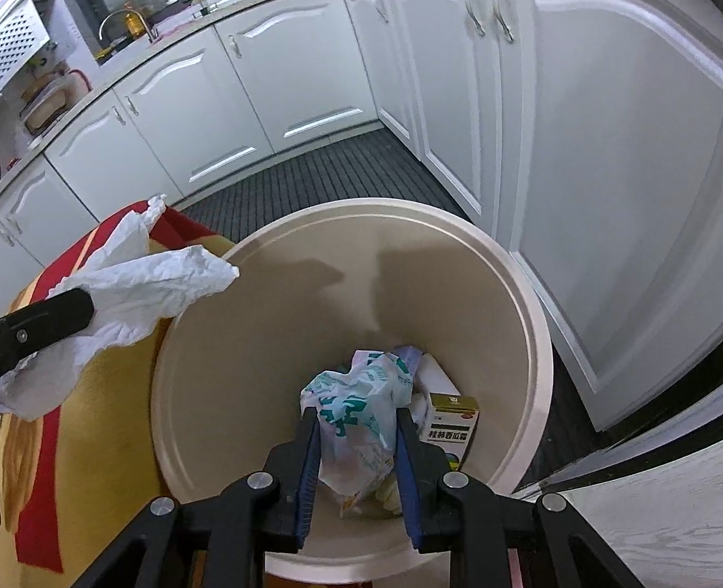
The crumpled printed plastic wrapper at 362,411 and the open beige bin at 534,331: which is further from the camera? The open beige bin.
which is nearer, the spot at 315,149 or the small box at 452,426 The small box at 452,426.
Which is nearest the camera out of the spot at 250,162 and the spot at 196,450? The spot at 196,450.
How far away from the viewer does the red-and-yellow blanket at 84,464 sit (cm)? ~10.6 centimetres.
